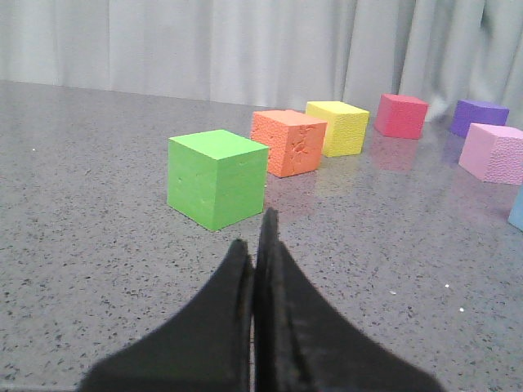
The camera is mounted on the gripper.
Operator: Could a parallel gripper set to 4.4 centimeters close around the green cube at 216,171?
Robot: No.
Operator: How far does the red cube at 400,118 lie from the point of view of this shot (centimetres)? Leave out the unit.
Robot: 65.4
